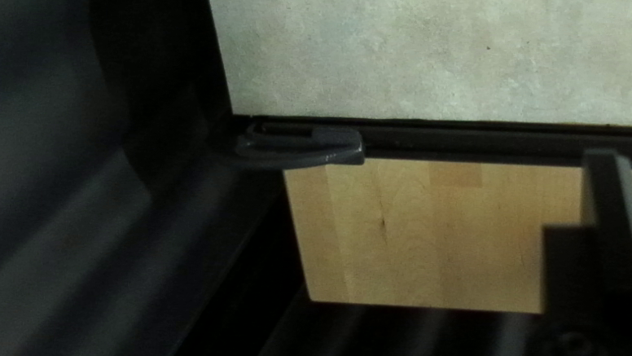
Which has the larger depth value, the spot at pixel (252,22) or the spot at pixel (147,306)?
the spot at pixel (147,306)
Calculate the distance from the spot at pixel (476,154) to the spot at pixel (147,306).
~45.1 cm
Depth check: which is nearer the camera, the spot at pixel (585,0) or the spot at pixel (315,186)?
the spot at pixel (585,0)
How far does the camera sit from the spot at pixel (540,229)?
~56.9 cm
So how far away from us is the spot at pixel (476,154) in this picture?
~54.1 cm
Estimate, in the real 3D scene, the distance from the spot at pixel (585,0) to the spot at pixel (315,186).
~22.7 cm
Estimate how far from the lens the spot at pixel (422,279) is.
~62.3 cm
